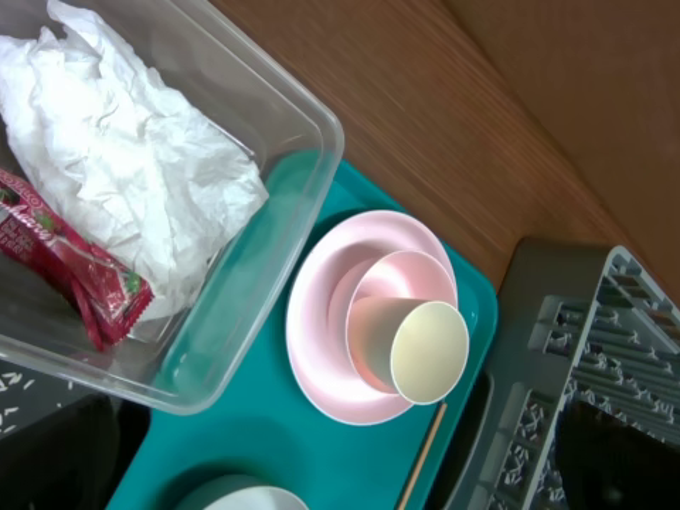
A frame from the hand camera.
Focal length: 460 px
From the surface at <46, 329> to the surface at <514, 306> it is 0.439 meters.
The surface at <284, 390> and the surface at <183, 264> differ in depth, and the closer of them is the surface at <183, 264>.
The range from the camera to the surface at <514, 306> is 0.509 meters.
